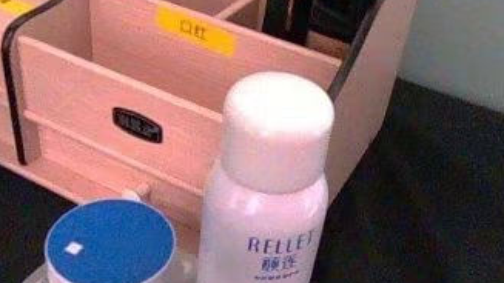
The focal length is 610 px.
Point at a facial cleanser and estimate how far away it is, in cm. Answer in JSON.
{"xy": [262, 240], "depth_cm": 19.9}
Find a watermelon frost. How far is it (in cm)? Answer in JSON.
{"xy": [111, 271], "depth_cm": 24.2}
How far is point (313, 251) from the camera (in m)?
0.215
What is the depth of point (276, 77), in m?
0.199
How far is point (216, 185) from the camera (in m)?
0.203
